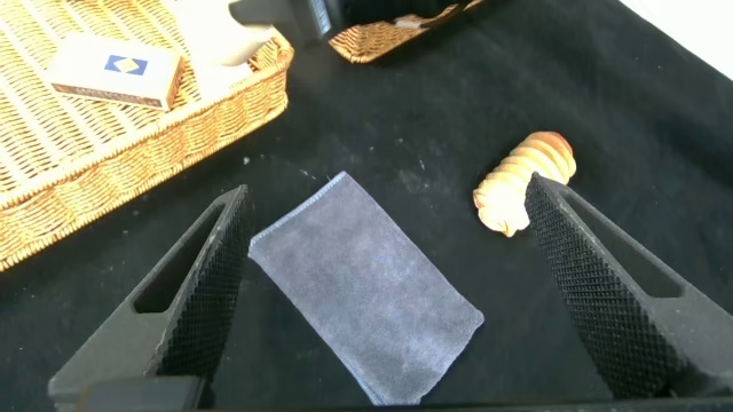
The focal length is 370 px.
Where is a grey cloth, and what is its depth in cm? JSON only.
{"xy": [395, 322], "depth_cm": 29.1}
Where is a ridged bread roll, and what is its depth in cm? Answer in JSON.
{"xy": [541, 155], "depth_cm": 38.0}
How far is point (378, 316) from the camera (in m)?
0.290
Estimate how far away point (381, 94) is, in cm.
41.9
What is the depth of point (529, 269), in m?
0.353
